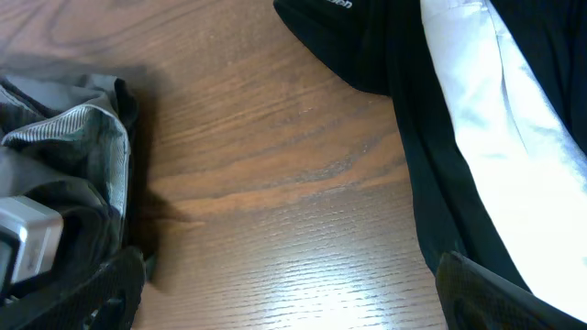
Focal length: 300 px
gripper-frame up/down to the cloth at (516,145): Up by 5 millimeters
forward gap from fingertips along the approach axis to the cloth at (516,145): 101 millimeters
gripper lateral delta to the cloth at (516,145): Right by 141 millimeters
